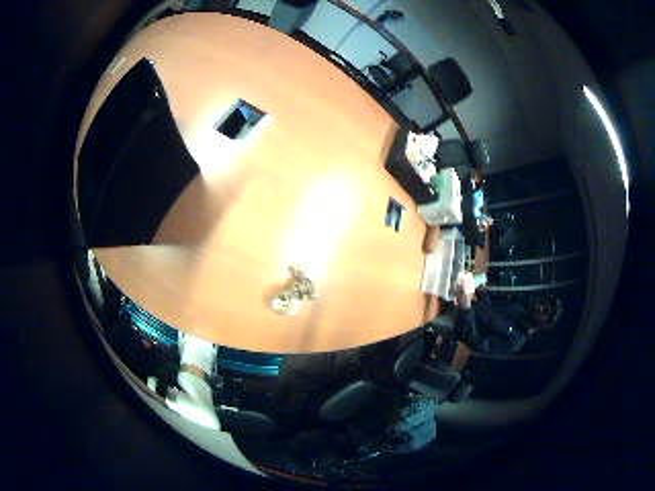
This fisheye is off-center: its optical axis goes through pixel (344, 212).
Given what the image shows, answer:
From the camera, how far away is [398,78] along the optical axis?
2.652 ft

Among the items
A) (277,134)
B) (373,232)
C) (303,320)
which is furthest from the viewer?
(373,232)

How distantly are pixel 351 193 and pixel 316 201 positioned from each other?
0.162 meters

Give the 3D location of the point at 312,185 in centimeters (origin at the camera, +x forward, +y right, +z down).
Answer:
(52.7, -11.0, -8.6)

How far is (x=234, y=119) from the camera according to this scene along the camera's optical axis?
0.403 metres

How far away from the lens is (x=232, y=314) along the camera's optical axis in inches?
12.46

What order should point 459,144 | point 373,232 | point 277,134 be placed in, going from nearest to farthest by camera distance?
point 277,134 < point 373,232 < point 459,144

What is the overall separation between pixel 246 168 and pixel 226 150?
9.3 cm

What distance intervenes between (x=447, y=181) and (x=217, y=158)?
1.109 meters

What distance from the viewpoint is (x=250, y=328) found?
334 mm

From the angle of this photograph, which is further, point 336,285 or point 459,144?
point 459,144

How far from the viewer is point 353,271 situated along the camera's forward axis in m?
0.569

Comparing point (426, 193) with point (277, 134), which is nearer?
point (277, 134)

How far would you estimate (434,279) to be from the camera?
775 millimetres

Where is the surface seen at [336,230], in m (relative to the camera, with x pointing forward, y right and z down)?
(0.557, -0.024, 0.076)

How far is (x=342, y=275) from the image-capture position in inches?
21.32

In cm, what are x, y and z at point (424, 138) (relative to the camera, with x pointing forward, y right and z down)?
(83.1, 51.4, -45.0)

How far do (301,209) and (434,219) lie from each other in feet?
2.598

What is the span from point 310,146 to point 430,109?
2347 millimetres

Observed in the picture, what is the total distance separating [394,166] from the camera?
2.393 feet

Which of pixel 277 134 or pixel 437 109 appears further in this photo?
pixel 437 109

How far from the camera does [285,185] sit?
1.555ft

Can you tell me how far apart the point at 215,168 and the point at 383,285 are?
794mm
